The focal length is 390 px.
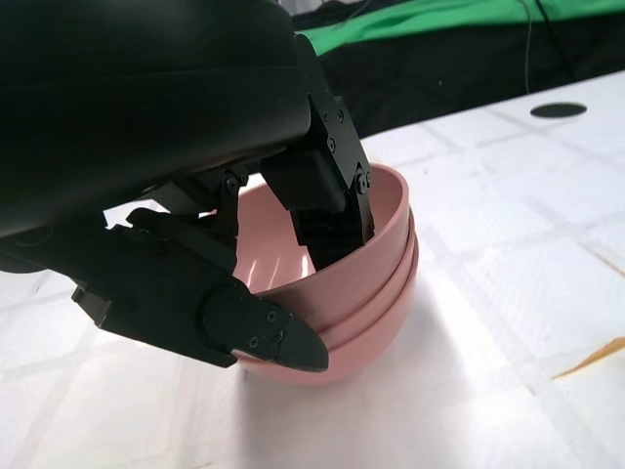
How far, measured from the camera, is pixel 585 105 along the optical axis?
0.44 metres

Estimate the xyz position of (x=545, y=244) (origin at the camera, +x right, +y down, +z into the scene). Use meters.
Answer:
(0.155, 0.007, 0.262)

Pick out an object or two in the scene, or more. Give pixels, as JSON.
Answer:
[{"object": "top bowl", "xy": [388, 210]}]

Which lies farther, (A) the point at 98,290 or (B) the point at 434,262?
(B) the point at 434,262

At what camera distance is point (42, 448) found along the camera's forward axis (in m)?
0.21

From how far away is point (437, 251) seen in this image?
283 mm

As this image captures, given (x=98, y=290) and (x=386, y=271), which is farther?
(x=386, y=271)

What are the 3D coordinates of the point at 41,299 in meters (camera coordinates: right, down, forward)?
(-0.240, 0.057, 0.333)

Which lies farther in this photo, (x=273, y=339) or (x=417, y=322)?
(x=417, y=322)

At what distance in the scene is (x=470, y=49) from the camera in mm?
657

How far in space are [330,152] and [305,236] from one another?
43 mm

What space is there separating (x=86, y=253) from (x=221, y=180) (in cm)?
6.4

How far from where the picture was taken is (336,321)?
14.5 cm

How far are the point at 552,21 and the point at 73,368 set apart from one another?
0.81 meters

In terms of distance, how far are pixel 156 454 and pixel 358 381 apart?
0.353 ft

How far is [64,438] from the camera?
0.690 ft

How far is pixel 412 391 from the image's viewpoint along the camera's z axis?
0.19 metres

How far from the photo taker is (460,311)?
0.754 ft
